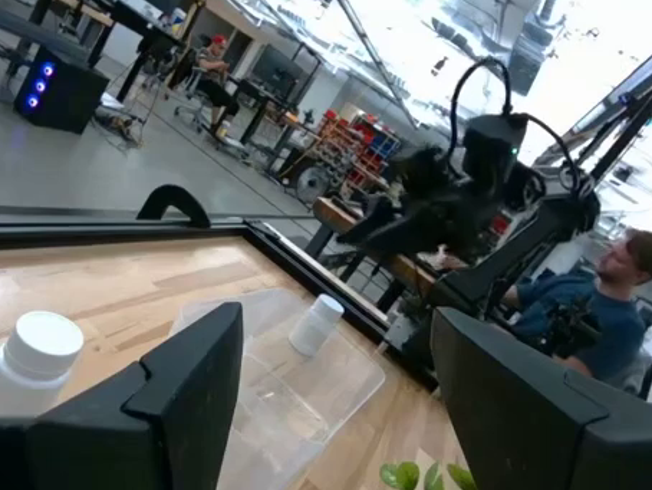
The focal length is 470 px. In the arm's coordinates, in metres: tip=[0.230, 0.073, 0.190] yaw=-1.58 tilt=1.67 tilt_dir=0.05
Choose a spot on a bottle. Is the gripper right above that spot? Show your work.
Bottle: at (29, 372)
Spot straight below the gripper: below the image
Gap right in the image ≈ -0.087 m
Gap up in the image ≈ 0.119 m
Image right, in the arm's axes = (cos(yaw), sin(yaw)) = (cos(-1.58), sin(-1.58)) = (-0.009, -1.000)
Image up, in the arm's axes = (-sin(yaw), cos(yaw)) = (1.000, -0.009)
Move = gap right × image right + gap up × image up = -0.087 × (-0.009, -1.000) + 0.119 × (1.000, -0.009) = (0.120, 0.086) m
Target = tip + move = (0.230, 0.073) + (0.120, 0.086) = (0.350, 0.159) m
Length of the move = √(0.120² + 0.086²) = 0.148 m
Lined up (within 0.02 m)? 0.148 ≥ 0.02, so no
